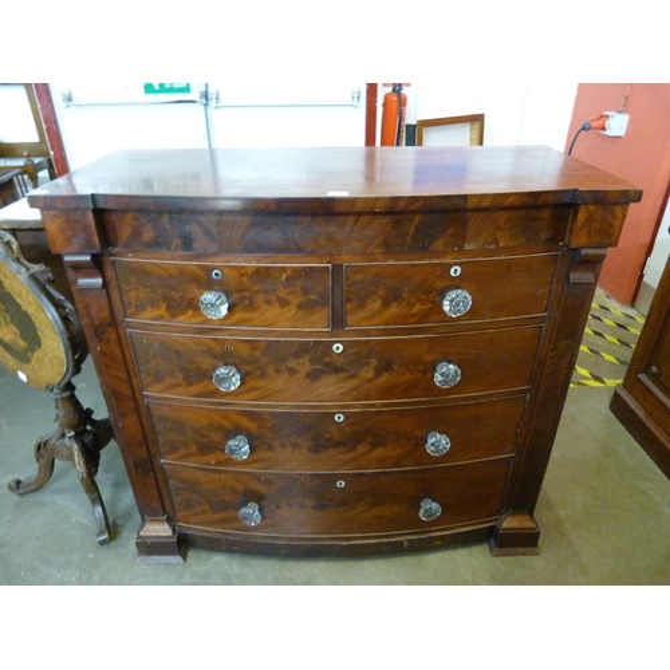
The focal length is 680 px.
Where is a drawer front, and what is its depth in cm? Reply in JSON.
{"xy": [335, 370], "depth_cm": 161.3}
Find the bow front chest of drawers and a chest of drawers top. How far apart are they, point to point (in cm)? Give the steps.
Bow front chest of drawers: pixel (335, 335), depth ~ 157.2 cm
Chest of drawers top: pixel (328, 200), depth ~ 143.9 cm
Difference across the image ~ 28.8 cm
Depth difference = 157.2 - 143.9 = 13.3 cm
Distance = sqrt(difference across the image**2 + depth difference**2) = sqrt(28.8**2 + 13.3**2) = 31.7 cm
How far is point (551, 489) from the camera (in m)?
2.131
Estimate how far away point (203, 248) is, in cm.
150.2
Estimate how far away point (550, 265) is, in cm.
156.3
